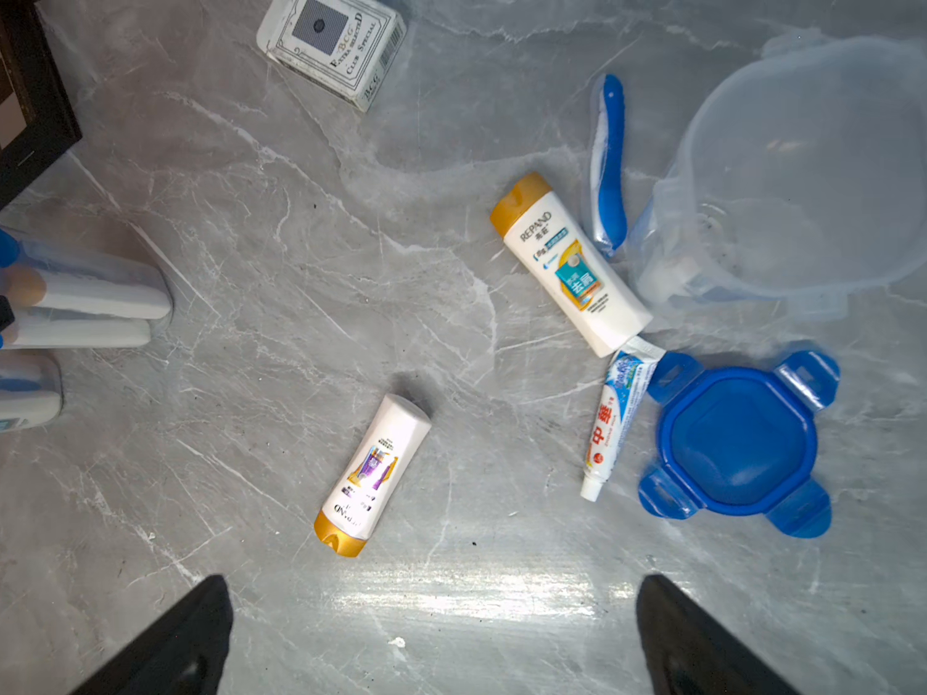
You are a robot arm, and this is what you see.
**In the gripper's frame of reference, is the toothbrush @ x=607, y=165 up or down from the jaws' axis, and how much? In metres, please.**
0.073 up

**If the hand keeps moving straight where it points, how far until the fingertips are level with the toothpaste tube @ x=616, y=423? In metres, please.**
0.162

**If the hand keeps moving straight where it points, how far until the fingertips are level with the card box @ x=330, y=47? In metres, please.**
0.319

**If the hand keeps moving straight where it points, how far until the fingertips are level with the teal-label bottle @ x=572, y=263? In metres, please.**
0.205

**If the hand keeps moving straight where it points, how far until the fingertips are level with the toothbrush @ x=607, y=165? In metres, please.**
0.238

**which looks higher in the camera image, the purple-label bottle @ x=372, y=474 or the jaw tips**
the purple-label bottle @ x=372, y=474

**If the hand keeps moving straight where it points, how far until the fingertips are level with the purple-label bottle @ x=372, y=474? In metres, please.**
0.173

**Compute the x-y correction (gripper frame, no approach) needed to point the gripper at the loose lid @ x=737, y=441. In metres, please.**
0.188 to the right and 0.070 down

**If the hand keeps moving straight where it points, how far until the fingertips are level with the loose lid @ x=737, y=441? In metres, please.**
0.150

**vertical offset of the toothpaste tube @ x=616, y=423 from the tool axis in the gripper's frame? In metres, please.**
0.066 down

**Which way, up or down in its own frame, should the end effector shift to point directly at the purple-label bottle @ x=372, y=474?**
down

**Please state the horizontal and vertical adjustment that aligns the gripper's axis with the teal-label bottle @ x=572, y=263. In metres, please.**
0.088 to the right and 0.021 up

